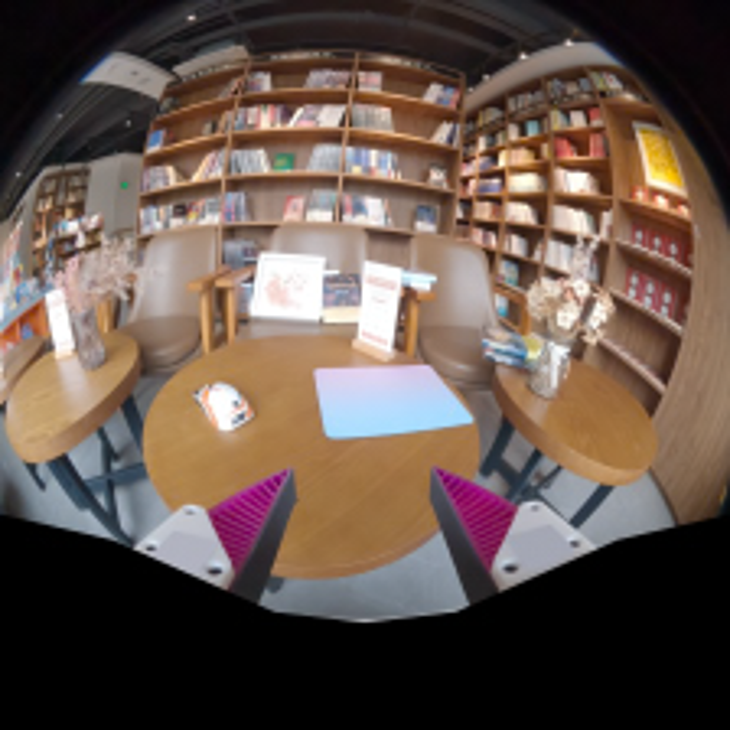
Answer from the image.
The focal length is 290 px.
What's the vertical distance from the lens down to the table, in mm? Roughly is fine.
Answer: 296 millimetres.
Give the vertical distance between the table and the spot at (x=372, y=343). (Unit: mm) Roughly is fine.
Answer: 17 millimetres.
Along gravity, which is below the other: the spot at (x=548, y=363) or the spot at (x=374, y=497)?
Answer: The spot at (x=374, y=497).
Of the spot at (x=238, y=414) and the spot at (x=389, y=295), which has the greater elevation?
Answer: The spot at (x=389, y=295).
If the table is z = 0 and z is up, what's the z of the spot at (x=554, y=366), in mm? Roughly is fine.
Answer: 79 millimetres.
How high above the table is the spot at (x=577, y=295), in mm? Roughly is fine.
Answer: 251 millimetres.
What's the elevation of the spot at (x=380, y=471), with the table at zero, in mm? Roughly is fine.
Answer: 0 millimetres.
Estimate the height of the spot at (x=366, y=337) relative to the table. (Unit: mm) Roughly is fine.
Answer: 25 millimetres.
